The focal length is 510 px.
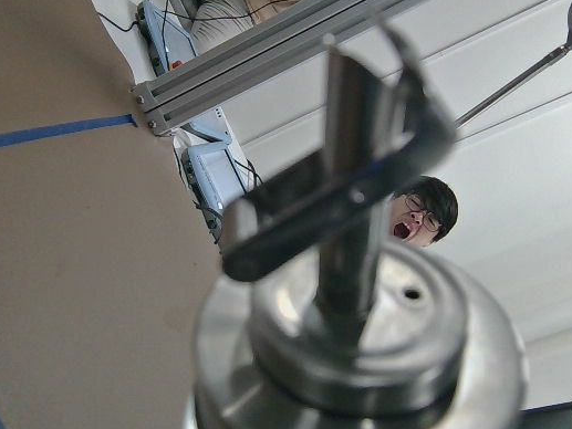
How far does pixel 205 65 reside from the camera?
591mm

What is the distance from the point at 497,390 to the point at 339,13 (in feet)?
1.602

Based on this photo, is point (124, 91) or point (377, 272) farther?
point (124, 91)

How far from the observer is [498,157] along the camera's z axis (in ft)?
8.134

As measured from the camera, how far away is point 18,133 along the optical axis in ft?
1.331

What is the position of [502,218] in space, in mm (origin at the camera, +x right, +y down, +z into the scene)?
(1077, 18, 2558)

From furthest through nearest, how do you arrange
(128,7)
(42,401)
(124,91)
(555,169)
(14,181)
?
1. (555,169)
2. (128,7)
3. (124,91)
4. (14,181)
5. (42,401)

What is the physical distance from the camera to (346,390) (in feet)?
0.454

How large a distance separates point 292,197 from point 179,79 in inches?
19.36

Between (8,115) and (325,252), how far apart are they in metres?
0.356

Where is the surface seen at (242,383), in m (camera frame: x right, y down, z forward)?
(-0.013, 0.049, 0.150)

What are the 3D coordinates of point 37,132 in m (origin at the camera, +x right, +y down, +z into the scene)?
(-0.211, -0.070, 0.428)

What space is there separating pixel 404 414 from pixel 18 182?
34.7 cm

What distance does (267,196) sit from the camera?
0.154 meters

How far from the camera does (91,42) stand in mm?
579

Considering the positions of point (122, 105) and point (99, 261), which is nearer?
point (99, 261)

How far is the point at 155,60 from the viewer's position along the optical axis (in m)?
0.999

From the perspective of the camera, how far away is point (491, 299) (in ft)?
0.569

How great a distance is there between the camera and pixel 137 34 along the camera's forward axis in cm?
99.6

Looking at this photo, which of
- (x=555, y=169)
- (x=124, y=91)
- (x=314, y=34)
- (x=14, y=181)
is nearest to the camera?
(x=14, y=181)

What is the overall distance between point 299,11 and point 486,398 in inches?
19.66

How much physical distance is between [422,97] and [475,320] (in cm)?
7.7

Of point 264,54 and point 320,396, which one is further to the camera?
point 264,54
